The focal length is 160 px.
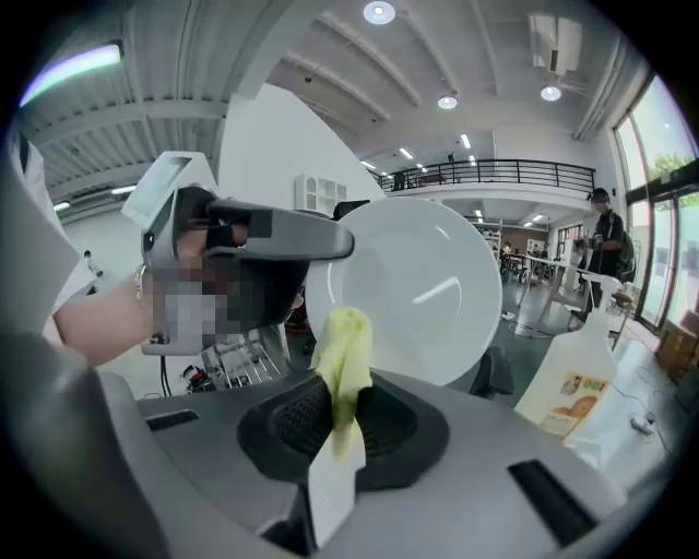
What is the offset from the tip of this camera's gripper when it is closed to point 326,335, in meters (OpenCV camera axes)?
(-0.009, -0.018, 0.002)

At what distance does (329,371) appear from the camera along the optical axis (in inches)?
3.49

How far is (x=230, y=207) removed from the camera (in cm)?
8.8

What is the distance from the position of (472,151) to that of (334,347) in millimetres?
6987

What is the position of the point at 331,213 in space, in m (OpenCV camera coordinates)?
(-0.323, -1.294, 2.838)

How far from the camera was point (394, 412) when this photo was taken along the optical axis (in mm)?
64

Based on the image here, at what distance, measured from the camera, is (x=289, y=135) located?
6.828 feet

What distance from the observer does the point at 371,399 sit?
0.078 m

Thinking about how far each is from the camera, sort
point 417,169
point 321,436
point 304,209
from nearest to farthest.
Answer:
1. point 321,436
2. point 304,209
3. point 417,169

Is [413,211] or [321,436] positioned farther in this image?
[413,211]

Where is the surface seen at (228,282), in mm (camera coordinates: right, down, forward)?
(-91, -2, 108)

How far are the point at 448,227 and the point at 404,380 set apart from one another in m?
0.126

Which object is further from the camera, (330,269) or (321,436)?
(330,269)

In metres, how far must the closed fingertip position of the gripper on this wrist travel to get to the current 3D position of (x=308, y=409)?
0.040

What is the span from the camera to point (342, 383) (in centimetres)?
8.6

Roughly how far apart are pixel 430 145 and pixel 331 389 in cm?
692.0

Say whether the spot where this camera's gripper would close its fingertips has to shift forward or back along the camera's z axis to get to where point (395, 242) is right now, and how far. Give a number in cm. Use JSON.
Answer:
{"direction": "forward", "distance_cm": 3.1}

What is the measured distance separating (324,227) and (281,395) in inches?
4.12

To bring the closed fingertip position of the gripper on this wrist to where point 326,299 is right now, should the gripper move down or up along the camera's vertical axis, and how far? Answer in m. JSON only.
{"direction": "up", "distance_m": 0.040}

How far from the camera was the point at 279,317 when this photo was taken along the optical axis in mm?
139

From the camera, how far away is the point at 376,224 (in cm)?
13.3

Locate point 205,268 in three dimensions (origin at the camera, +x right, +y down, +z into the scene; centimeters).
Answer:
(-10.2, -1.2, 9.5)

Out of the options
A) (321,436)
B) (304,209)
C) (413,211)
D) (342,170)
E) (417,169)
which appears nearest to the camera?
(321,436)

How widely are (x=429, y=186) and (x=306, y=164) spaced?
428.5 centimetres

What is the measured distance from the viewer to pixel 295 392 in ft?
0.221

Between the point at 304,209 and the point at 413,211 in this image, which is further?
the point at 304,209

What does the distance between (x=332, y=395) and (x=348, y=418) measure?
21 mm
